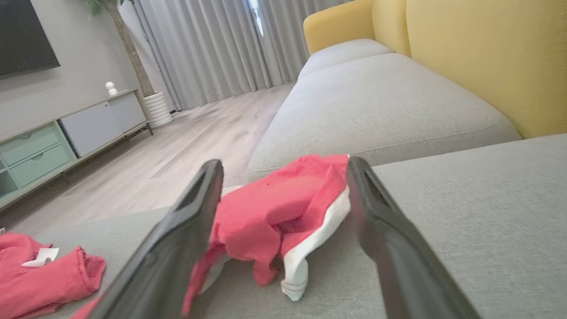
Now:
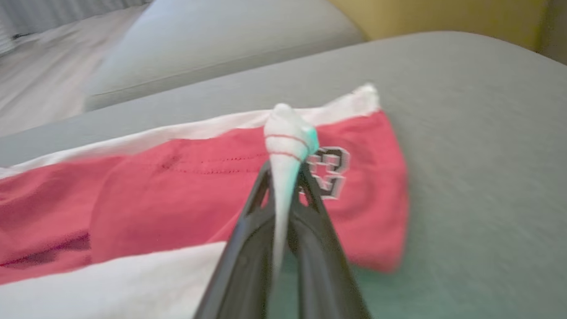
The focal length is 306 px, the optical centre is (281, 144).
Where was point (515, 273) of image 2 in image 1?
out of view
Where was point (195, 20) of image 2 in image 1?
[339, 110]
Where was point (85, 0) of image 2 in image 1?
[227, 84]
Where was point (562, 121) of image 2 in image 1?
out of view
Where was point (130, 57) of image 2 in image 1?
[286, 140]
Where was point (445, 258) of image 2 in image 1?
out of view
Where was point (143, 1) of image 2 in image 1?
[271, 85]
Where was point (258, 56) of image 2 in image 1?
[405, 145]
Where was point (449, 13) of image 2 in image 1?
out of view
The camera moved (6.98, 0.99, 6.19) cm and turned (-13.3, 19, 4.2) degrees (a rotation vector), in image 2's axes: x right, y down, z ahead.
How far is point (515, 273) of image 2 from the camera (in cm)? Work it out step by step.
Match in image 1: out of view, so can't triangulate
Depth ≈ 14.3 cm
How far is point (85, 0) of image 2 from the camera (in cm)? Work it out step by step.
Match in image 1: (227, 84)
Lens distortion: small
Corrected for the turn = (227, 84) rotated by (13.3, -19, -4.2) degrees = (92, 0)
Parallax in x = 92 - 85 = 7 px, too small to triangulate
Depth ≈ 306.6 cm
